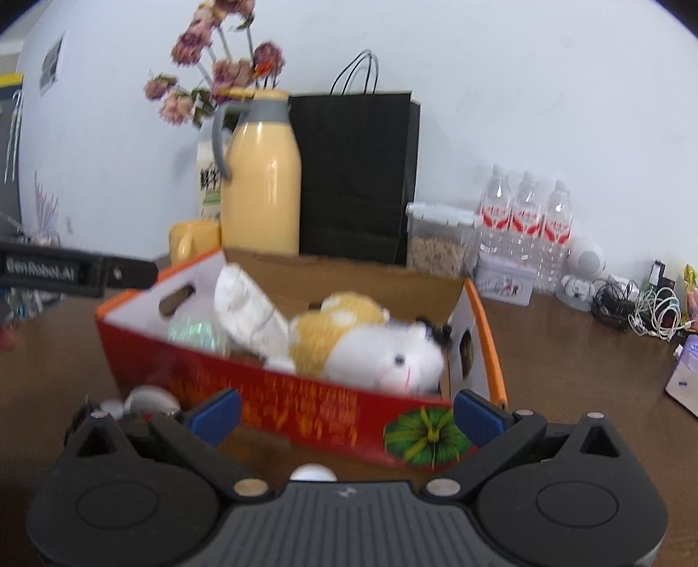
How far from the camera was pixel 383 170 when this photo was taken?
541mm

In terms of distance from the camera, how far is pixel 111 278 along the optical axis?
140mm

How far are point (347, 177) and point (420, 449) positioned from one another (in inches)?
19.29

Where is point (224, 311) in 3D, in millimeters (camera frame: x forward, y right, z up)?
(277, -111, -24)

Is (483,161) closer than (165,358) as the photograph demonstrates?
No

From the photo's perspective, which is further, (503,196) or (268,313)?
(503,196)

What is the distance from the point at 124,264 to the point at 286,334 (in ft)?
0.63

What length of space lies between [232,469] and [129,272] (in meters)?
0.15

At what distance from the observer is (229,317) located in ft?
0.91

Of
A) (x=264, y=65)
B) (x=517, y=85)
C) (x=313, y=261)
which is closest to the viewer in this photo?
(x=313, y=261)

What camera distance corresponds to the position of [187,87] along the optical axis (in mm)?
744

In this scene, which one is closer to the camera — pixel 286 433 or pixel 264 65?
pixel 286 433

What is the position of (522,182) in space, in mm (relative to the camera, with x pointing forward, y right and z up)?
(541, 327, 199)

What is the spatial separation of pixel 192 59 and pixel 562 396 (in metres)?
0.85

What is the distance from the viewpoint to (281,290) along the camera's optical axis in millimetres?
428

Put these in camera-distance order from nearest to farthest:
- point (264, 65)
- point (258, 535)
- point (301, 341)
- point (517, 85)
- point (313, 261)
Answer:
point (258, 535) → point (301, 341) → point (313, 261) → point (264, 65) → point (517, 85)

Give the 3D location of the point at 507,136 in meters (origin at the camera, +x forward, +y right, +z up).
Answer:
(0.538, 0.305, 0.293)

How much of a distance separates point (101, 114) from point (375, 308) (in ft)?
4.55

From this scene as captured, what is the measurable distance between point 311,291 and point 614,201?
616 mm

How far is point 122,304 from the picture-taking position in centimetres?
25.5

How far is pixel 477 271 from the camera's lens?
52.1cm

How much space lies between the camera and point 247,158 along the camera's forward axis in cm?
46.8

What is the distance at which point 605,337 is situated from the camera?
16.33 inches
